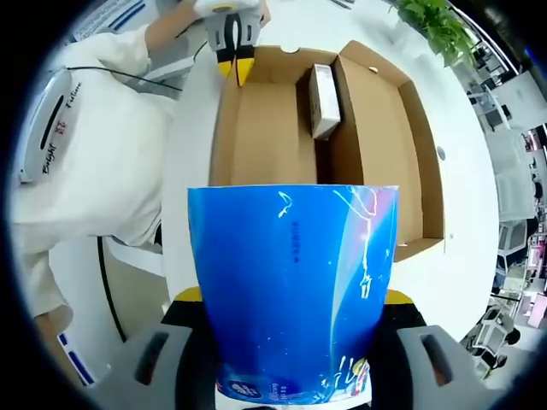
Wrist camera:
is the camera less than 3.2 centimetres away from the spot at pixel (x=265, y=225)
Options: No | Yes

No

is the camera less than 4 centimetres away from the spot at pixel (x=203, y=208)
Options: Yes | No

No

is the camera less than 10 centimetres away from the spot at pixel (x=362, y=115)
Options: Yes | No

No

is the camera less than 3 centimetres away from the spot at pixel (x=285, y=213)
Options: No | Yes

No

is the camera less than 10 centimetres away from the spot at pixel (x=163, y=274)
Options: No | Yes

No

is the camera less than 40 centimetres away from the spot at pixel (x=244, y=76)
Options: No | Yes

Yes

